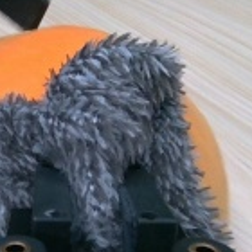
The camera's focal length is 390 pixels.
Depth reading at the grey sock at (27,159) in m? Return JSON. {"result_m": 0.095}
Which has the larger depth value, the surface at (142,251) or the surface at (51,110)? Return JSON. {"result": "surface at (51,110)"}
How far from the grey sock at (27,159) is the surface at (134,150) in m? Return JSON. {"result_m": 0.026}
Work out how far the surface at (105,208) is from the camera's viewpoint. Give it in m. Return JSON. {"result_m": 0.085}
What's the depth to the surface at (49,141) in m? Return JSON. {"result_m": 0.093}
